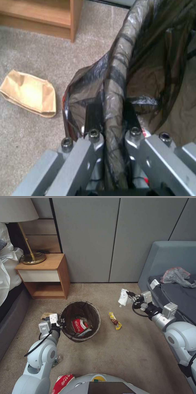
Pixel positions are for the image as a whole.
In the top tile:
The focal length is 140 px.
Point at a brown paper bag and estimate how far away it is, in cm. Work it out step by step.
Position in the image: (28, 93)
Opposite edges: (3, 80), (56, 103)
Span in the image = √((56 - 3)² + (103 - 80)²) = 58 px
Actual span ≈ 18.4 cm
Distance from the camera = focal length · actual span / span in the image = 140 · 18.4 / 58 = 44.4 cm
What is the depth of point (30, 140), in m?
0.452
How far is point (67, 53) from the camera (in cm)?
64.2
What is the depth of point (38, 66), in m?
0.585
